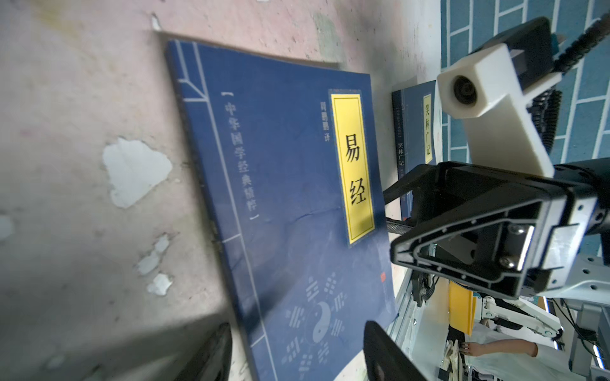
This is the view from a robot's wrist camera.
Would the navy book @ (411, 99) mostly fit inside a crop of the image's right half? yes
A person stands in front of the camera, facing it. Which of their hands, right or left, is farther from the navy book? right
